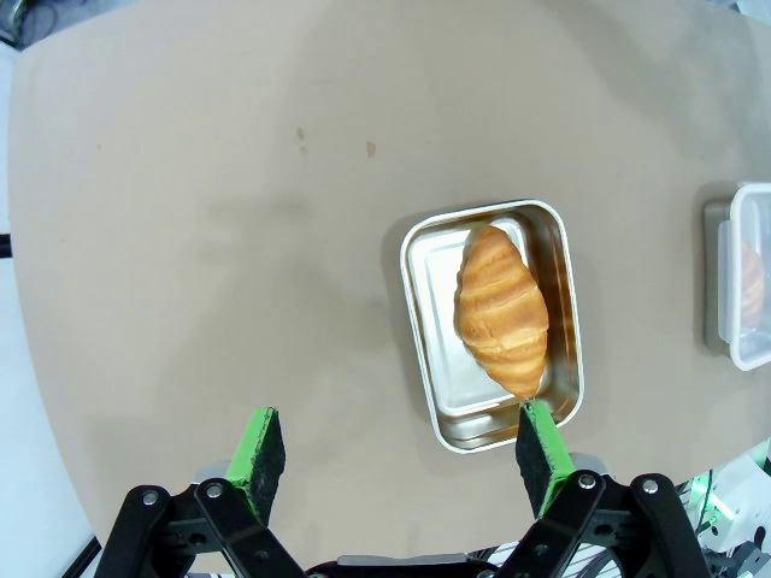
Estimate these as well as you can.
Operator: What's the bread seen at (501, 307)'s width (centimetres)? A rough figure will do. Write numbers in words.
Robot: Seven centimetres
Operator: Along its longest axis, how long is the bread seen at (501, 307) (centimetres)? A rough figure will do. Write numbers in words.
Robot: Twelve centimetres
Operator: What is the depth value of the bread seen at (501, 307) (centimetres)? A rough figure will do. Write numbers in words.
Robot: Thirty-two centimetres
